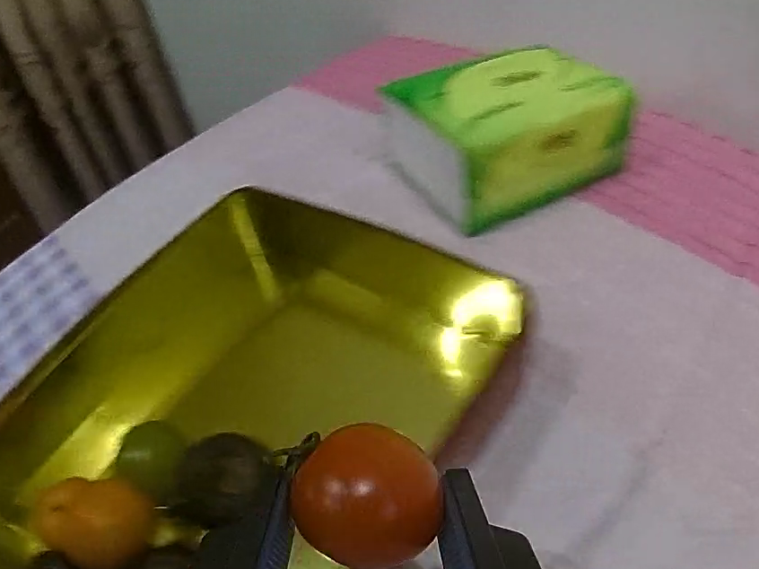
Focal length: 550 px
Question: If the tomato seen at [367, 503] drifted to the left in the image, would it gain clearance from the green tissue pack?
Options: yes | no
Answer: yes

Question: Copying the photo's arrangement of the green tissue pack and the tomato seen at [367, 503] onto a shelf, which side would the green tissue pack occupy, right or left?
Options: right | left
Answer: right

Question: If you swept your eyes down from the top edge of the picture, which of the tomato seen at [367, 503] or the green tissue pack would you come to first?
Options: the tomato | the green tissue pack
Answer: the green tissue pack

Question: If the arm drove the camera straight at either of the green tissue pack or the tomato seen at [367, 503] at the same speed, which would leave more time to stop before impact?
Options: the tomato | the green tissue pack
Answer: the green tissue pack

